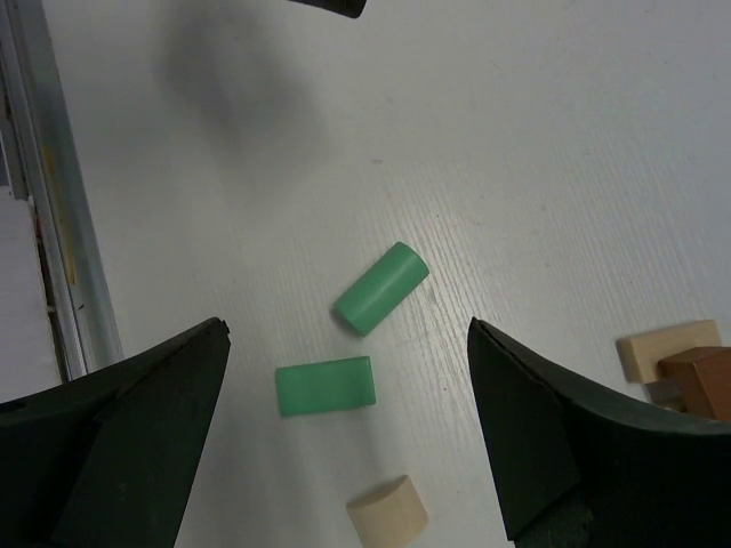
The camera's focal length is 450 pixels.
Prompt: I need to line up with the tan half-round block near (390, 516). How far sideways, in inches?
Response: 0.8 in to the right.

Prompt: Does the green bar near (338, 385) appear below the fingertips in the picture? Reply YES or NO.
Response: YES.

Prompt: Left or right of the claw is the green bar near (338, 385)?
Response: Left.

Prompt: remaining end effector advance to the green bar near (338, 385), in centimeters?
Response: 4.5 cm.

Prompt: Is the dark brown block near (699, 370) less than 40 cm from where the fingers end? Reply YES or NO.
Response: YES.

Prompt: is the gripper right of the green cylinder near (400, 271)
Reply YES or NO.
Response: NO.

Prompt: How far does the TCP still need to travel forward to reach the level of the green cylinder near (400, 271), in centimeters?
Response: 9.9 cm.

